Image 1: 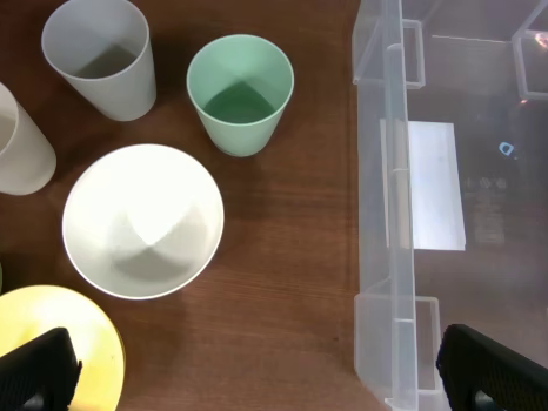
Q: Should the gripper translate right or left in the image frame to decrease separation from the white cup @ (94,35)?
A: left
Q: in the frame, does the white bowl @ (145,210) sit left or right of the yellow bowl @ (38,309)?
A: right
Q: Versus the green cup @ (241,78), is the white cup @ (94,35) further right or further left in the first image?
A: left
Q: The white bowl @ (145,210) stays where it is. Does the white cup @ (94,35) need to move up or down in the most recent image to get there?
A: down
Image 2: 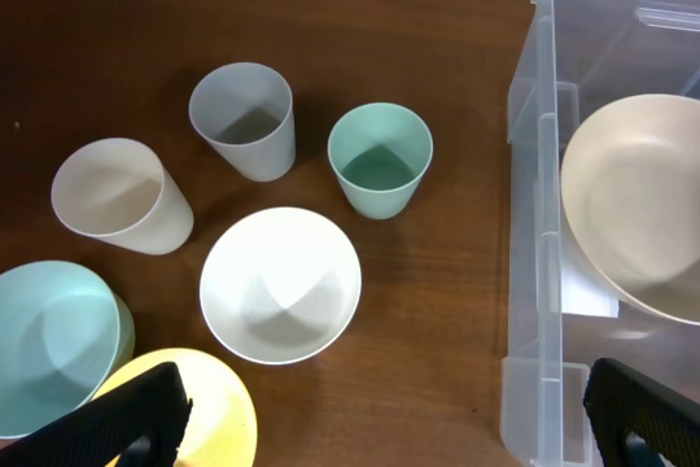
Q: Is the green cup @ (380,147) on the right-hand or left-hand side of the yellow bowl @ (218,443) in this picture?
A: right
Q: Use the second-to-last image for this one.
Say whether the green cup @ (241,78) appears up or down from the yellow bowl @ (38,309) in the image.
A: up
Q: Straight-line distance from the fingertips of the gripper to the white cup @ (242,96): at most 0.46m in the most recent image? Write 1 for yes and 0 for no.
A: 1
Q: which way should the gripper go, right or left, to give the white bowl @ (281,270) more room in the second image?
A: right
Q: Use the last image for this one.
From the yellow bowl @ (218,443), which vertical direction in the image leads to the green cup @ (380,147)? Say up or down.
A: up
